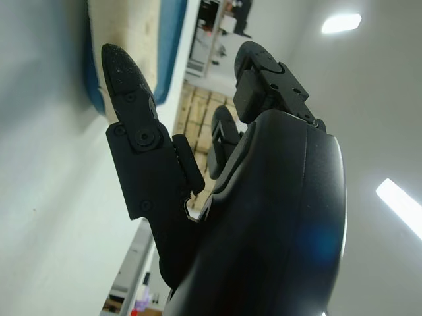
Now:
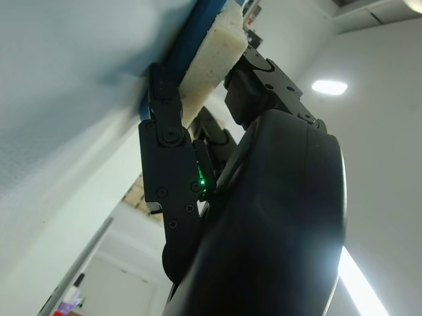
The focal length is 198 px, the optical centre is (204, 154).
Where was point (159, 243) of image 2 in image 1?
hidden
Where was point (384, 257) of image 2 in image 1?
out of view
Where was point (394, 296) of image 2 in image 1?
out of view
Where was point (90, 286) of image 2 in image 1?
[160, 283]
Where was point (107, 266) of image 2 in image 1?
hidden
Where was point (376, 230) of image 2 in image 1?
out of view
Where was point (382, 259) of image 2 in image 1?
out of view
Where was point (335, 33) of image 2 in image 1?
out of view
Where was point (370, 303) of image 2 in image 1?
out of view
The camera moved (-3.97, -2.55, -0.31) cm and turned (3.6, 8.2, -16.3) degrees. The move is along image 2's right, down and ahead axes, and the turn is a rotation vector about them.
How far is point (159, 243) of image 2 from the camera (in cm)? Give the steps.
Same point in image 1: hidden, so can't triangulate
Depth by eye ≈ 367.0 cm
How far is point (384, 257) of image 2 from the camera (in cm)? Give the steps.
Same point in image 1: out of view, so can't triangulate
Depth by eye ≈ 184.2 cm
